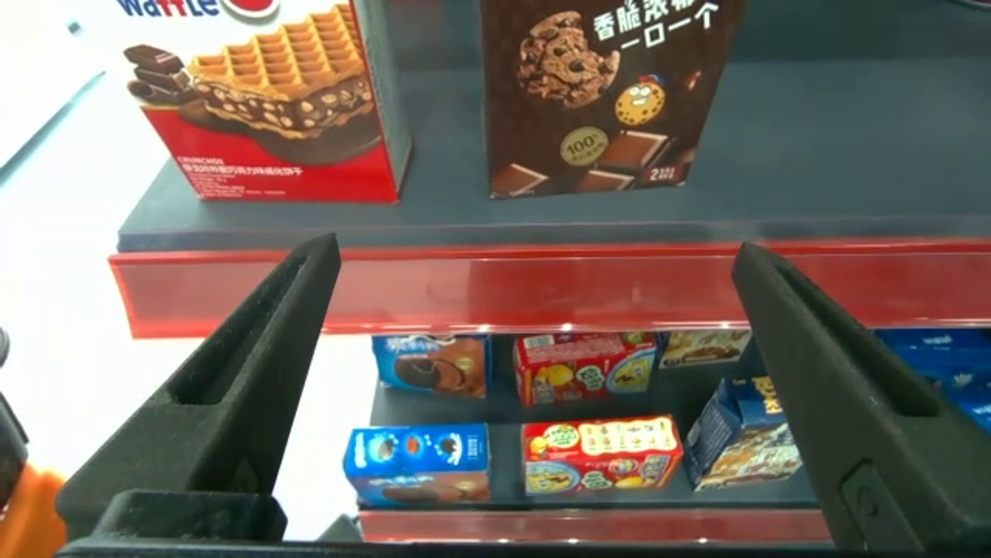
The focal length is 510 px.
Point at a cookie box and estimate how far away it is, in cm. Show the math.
Pixel: (604, 87)
Opposite edges: (486, 99), (713, 99)
Size in the image = 713 - 486 = 227 px
Actual size ≈ 8.1 cm
Distance = focal length * actual size / size in the image = 510 * 8.1 / 227 = 18.2 cm
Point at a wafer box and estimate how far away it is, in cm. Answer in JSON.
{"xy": [264, 95], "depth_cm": 18.3}
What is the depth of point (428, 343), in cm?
51.7
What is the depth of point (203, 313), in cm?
21.8
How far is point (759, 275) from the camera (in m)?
0.114
